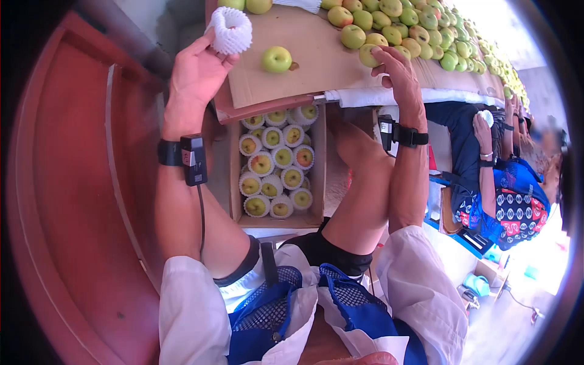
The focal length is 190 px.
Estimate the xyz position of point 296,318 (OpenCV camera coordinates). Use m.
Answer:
(0.008, 0.185, 0.220)

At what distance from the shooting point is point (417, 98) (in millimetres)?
236

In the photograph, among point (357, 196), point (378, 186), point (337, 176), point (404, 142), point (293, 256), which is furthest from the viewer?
point (337, 176)

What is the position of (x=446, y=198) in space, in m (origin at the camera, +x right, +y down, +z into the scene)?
(0.693, 0.044, 0.611)

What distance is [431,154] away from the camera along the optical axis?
723 mm

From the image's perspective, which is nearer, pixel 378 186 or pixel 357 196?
pixel 378 186

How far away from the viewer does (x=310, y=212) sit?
2.105 feet

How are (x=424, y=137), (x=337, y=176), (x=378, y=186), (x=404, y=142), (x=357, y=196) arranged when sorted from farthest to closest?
1. (x=337, y=176)
2. (x=357, y=196)
3. (x=378, y=186)
4. (x=404, y=142)
5. (x=424, y=137)

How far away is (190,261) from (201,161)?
166 millimetres

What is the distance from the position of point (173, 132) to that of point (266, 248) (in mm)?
383

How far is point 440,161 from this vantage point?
66.0 centimetres

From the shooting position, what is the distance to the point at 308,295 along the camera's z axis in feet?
0.822

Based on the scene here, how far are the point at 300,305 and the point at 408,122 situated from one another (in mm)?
353

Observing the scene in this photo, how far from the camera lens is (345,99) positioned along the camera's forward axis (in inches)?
13.36

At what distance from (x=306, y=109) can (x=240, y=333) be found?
57.7cm

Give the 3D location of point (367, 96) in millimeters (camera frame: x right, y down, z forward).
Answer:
(166, -201, 344)

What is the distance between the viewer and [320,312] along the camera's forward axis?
272 millimetres

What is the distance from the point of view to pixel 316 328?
9.39 inches

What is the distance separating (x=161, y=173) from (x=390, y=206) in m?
0.416

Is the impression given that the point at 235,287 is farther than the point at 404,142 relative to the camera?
Yes

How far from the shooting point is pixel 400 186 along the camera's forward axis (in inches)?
12.27

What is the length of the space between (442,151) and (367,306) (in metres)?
0.783

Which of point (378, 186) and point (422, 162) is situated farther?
point (378, 186)
